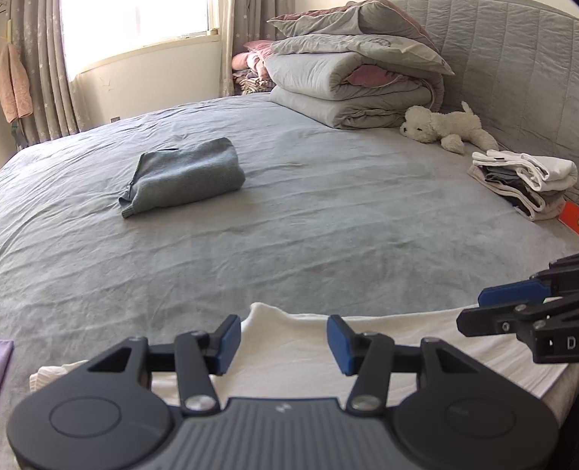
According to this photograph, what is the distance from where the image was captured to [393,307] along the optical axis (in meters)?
0.281

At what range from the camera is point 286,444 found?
0.139 feet

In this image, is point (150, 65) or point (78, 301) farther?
point (150, 65)

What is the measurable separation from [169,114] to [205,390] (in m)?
1.374

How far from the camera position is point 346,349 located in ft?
0.353

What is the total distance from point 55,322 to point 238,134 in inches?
27.31

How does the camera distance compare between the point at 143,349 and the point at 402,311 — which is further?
the point at 402,311

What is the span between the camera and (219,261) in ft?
1.114

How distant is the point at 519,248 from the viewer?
36.0cm

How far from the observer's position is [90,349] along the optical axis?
223mm

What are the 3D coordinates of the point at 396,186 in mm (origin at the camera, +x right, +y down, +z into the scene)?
(208, -96, 518)

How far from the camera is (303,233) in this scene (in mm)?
387

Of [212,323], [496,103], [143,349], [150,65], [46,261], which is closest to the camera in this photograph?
[143,349]

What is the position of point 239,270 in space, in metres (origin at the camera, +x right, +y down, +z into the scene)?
(-0.059, 0.042, 0.326)

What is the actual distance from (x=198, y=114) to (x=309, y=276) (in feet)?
3.449

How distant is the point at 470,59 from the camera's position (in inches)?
30.37

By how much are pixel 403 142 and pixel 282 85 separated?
58.8cm

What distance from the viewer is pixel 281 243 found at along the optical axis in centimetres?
37.0

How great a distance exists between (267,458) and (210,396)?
0.082ft

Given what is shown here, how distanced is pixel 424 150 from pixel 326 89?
34.9 cm

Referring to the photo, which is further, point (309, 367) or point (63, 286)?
point (63, 286)

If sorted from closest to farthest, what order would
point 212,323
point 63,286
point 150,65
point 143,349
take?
point 143,349 → point 212,323 → point 63,286 → point 150,65

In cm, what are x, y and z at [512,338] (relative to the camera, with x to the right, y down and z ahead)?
(25.0, 10.9, 22.6)
